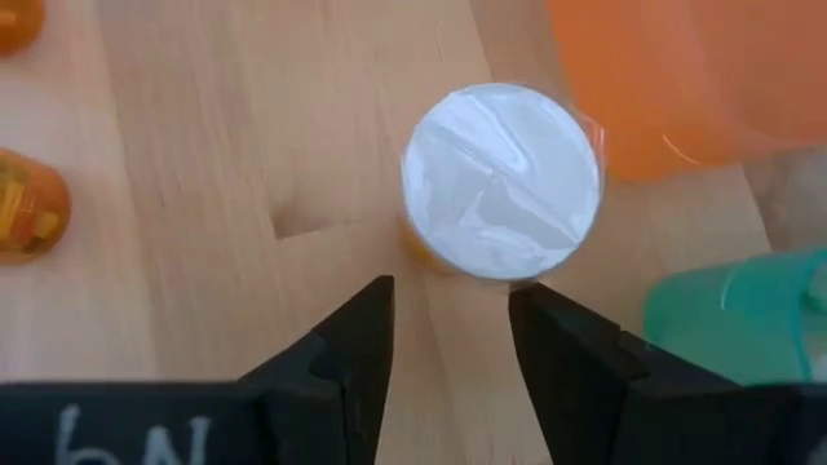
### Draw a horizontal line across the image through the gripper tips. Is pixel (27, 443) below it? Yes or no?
Yes.

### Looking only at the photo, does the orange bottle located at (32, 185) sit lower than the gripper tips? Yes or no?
No.

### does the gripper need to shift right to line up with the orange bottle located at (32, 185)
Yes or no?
no

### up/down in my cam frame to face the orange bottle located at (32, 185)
Move up in the image.

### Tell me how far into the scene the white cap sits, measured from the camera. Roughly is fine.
4 inches from the camera.

